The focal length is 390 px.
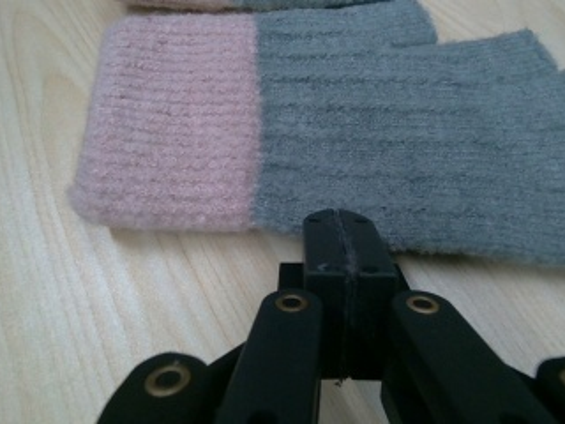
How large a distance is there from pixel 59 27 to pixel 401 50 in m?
0.14

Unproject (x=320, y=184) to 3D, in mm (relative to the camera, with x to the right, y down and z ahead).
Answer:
(10, -7, 100)

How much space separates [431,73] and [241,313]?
0.316ft

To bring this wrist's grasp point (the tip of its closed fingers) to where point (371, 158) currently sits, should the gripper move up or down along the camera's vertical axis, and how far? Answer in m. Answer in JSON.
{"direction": "up", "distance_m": 0.021}

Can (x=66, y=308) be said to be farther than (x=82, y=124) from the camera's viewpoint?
No

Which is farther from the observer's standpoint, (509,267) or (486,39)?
(486,39)

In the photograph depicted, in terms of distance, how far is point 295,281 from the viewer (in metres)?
0.08

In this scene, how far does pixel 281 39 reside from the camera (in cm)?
13.9

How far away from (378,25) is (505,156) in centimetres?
7.3

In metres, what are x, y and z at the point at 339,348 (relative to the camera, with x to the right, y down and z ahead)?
(0.011, 0.026, 0.073)

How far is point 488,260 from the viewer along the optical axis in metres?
0.11

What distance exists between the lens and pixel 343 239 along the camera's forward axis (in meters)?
0.08

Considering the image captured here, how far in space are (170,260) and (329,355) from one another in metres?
0.06

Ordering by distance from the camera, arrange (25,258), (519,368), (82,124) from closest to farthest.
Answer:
(519,368) < (25,258) < (82,124)

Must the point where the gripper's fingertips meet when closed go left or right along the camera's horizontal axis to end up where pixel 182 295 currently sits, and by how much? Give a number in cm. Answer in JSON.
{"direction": "left", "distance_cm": 4.2}

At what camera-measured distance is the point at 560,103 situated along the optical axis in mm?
114

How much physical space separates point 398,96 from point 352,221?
4.7 centimetres

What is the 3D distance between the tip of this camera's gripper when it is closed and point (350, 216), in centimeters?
2.3

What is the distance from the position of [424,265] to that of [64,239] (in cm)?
10.7

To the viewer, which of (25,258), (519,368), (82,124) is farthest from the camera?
(82,124)

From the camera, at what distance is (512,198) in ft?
0.32

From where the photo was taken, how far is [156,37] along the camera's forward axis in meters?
0.13

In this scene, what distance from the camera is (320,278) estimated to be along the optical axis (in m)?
0.07

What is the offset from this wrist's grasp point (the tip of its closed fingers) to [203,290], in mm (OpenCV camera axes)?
(-36, 16, 0)

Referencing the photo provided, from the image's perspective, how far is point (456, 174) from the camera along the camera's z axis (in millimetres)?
98

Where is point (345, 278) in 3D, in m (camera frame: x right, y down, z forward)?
(0.011, 0.012, 0.070)

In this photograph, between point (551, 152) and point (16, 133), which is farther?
point (16, 133)
